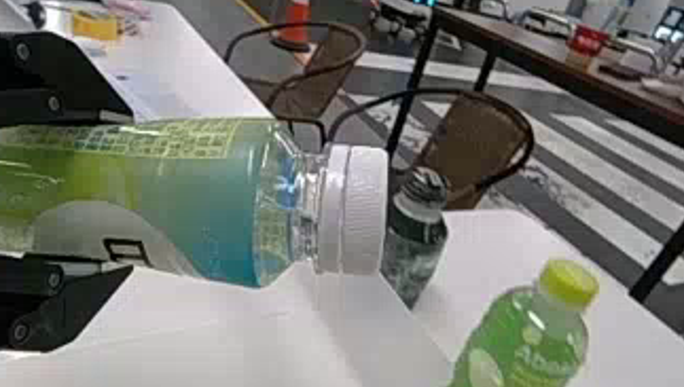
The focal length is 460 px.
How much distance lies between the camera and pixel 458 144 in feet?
4.995

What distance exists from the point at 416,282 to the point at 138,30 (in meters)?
1.242

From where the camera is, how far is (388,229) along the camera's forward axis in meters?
0.391

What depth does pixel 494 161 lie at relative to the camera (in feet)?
4.689

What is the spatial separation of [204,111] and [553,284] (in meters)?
0.824

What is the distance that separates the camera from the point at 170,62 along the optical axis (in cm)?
115.4

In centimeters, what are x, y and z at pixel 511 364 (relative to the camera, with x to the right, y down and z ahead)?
(10.3, 10.5, 28.5)

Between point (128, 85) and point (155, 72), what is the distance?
129mm

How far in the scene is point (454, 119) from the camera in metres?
1.554

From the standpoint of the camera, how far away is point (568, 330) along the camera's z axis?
10.77 inches

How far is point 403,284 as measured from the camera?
0.402 metres

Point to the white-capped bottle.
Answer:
[214,204]

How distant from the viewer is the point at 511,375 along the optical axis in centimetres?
28.6

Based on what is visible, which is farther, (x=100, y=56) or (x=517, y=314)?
(x=100, y=56)

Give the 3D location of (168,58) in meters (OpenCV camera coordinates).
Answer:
(-0.454, -0.355, 1.172)

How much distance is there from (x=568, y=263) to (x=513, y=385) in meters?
0.083
